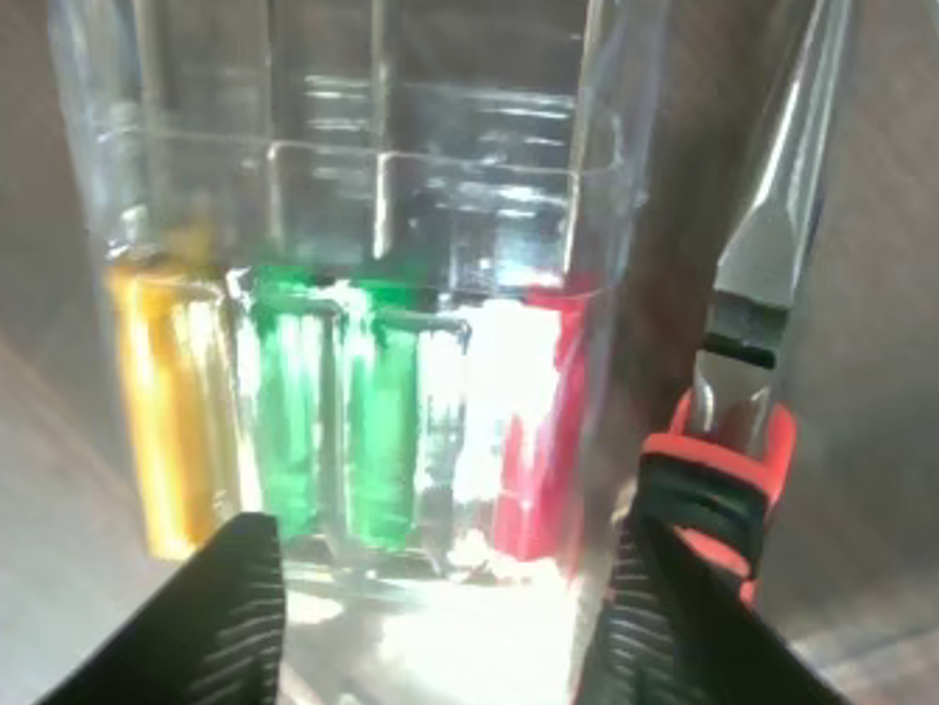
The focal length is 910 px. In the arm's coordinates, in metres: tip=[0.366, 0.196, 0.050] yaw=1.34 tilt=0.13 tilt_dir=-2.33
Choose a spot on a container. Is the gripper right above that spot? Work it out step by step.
Container: pixel (440, 12)
Where the gripper would land: (483, 315)
Gap right in the image ≈ -0.005 m
Gap up in the image ≈ 0.051 m
Image right, in the arm's axes = (cos(yaw), sin(yaw)) = (cos(1.34), sin(1.34)) = (0.229, 0.973)
Image up, in the arm's axes = (-sin(yaw), cos(yaw)) = (-0.973, 0.229)
Move = gap right · image right + gap up · image up = -0.005 · (0.229, 0.973) + 0.051 · (-0.973, 0.229) = (-0.051, 0.007) m
New position = tip + move = (0.366, 0.196) + (-0.051, 0.007) = (0.315, 0.203) m
Distance to move = √((-0.051)² + 0.007²) = 0.051 m
Lined up (within 0.02 m)? 0.051 ≥ 0.02, so no
